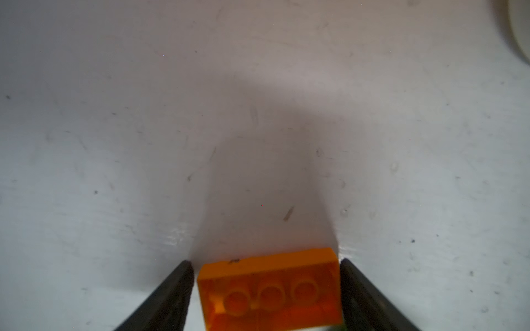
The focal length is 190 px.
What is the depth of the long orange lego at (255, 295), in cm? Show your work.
Physical size: about 6.4 cm
Opposite edges: (201, 302), (339, 285)
Size in pixels = sqrt((339 - 201)^2 + (302 - 285)^2) = 139 px
Depth = focal length * physical size / size in pixels = 190 * 6.4 / 139 = 8.7 cm
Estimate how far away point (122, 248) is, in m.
0.094
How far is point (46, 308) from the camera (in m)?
0.097
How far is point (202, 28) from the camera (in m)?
0.079
